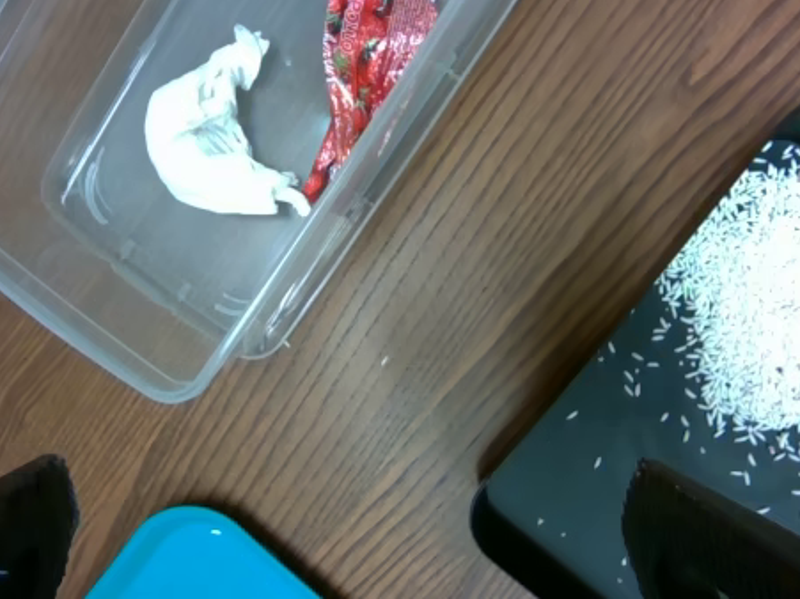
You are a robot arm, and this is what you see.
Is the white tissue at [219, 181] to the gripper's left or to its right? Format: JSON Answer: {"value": "left"}
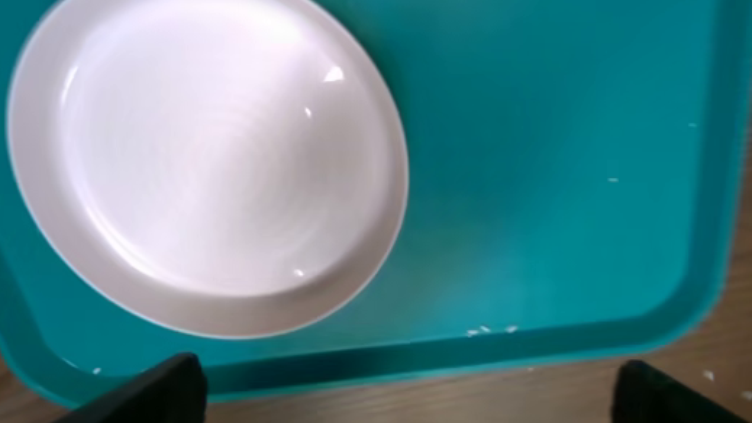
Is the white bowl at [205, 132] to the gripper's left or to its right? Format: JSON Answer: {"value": "left"}
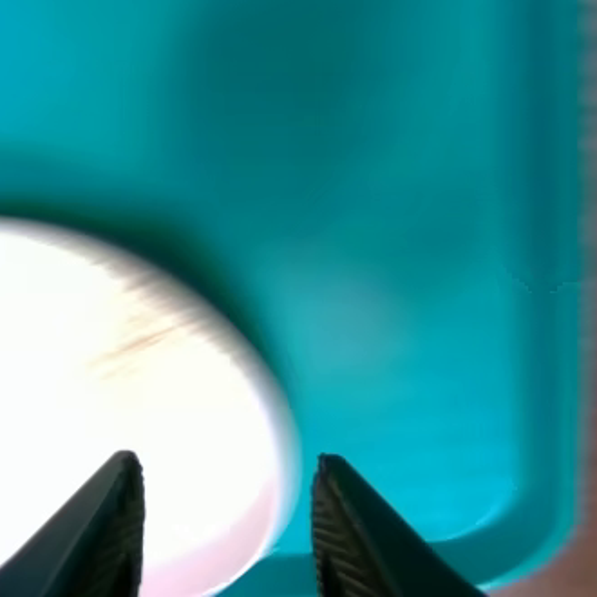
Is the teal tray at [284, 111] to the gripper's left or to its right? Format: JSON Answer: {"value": "right"}
